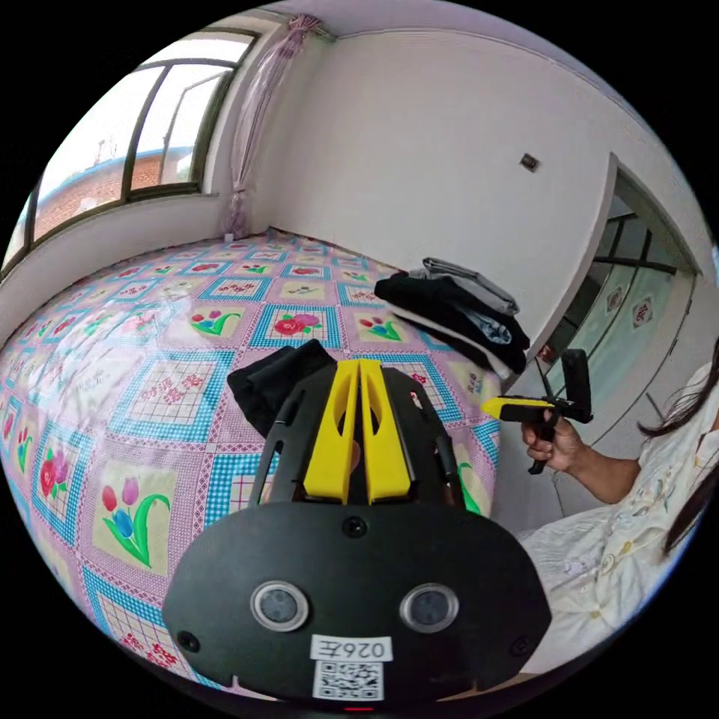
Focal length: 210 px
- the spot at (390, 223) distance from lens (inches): 41
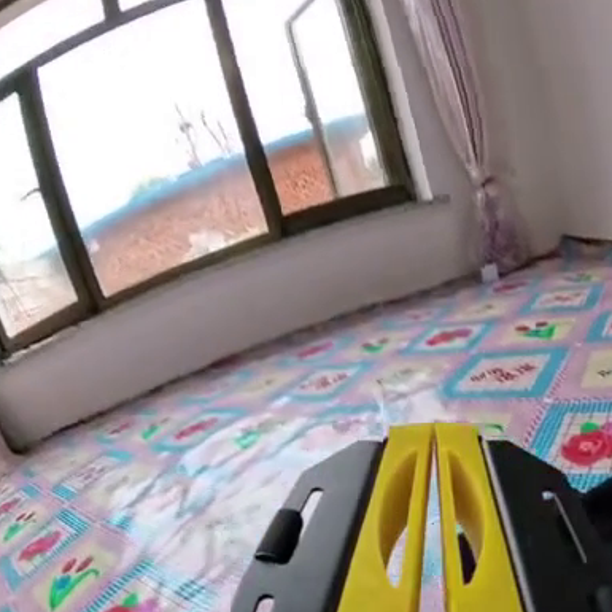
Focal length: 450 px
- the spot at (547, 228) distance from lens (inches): 67
